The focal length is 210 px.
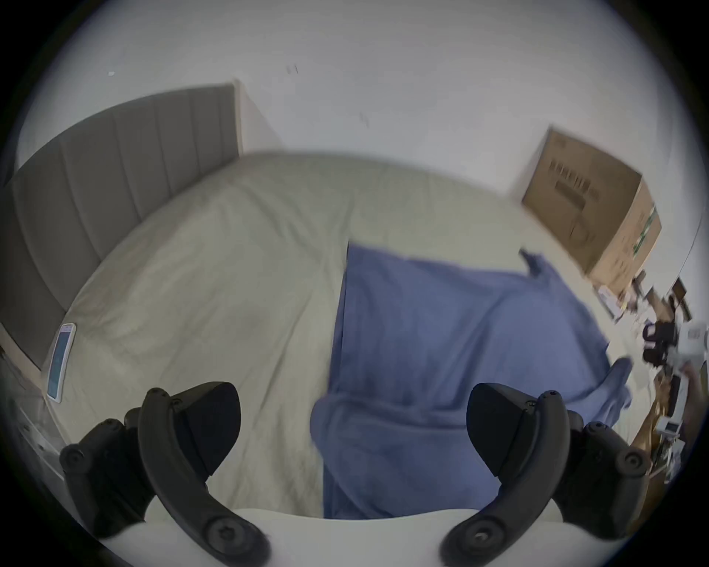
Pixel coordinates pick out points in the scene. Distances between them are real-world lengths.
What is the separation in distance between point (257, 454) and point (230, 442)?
0.398ft

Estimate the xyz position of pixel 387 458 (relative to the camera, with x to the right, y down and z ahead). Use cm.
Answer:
(2.9, 15.8, 14.5)

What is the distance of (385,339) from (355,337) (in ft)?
0.116

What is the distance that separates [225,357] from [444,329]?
0.268 metres

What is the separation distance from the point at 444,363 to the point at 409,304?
9.1cm

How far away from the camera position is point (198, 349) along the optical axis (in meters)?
0.191

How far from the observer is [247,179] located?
0.533 meters

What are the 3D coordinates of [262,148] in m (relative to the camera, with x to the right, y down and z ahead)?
(-0.454, -0.669, 0.830)

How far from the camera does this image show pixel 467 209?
564 mm

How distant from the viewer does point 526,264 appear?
1.338ft

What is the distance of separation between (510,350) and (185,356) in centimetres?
42.6

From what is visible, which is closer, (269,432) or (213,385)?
(213,385)

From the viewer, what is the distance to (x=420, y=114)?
2.225 feet

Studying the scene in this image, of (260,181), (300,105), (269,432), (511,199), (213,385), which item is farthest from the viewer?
(511,199)

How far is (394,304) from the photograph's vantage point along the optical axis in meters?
0.273

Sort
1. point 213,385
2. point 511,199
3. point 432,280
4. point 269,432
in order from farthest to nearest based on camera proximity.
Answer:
point 511,199 > point 432,280 > point 269,432 > point 213,385

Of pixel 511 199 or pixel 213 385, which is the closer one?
pixel 213 385

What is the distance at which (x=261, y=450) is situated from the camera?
0.453 ft

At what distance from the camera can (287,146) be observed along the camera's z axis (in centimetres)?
82.6

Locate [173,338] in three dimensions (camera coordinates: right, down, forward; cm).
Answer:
(-22.7, 6.8, 19.1)

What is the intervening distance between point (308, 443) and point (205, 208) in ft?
1.716

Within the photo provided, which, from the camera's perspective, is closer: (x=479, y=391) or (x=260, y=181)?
(x=479, y=391)

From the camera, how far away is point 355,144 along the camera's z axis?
0.814m
